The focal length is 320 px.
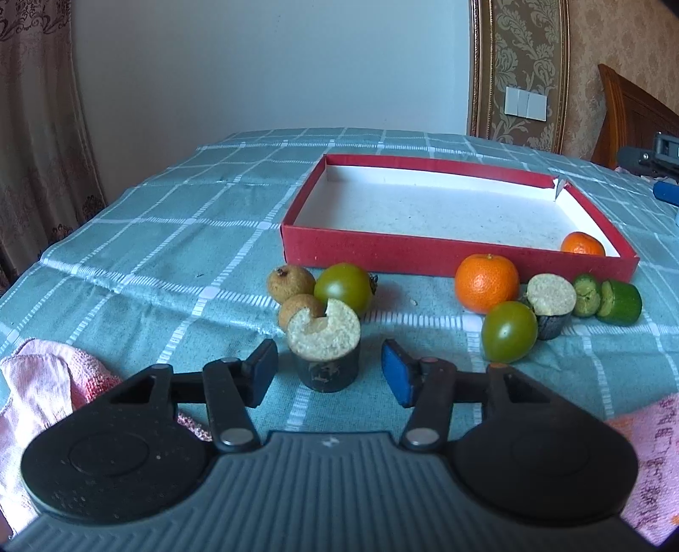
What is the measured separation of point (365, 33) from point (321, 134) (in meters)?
0.386

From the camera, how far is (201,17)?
62.9 centimetres

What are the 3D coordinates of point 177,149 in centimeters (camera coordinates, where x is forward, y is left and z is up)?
(85.0, 47.4, 37.2)

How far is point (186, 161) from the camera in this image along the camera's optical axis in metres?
0.527

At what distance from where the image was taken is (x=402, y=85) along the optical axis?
77.7cm

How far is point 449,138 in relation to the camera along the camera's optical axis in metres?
0.602

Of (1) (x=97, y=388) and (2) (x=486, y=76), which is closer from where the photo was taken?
(1) (x=97, y=388)

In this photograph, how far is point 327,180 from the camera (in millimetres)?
371

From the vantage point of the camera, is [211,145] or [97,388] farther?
[211,145]

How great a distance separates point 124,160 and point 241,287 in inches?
37.23

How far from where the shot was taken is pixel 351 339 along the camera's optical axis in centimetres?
13.7

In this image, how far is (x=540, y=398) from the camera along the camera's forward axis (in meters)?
0.069

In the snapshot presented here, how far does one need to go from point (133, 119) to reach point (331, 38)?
646mm

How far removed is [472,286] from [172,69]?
0.968m

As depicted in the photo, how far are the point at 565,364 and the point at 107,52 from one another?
1.208 meters

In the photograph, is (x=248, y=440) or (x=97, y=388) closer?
(x=248, y=440)

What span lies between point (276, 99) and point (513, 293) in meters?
0.844

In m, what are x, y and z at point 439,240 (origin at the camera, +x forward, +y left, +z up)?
(0.196, -0.071, 0.019)

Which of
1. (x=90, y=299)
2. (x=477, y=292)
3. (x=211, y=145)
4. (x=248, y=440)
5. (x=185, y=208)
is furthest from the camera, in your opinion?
(x=211, y=145)

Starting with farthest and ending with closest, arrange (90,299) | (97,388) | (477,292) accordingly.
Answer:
(90,299)
(477,292)
(97,388)

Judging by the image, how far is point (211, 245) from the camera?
0.272m

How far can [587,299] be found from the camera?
0.167 metres

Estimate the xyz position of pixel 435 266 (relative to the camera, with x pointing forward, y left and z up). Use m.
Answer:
(0.211, -0.073, 0.002)
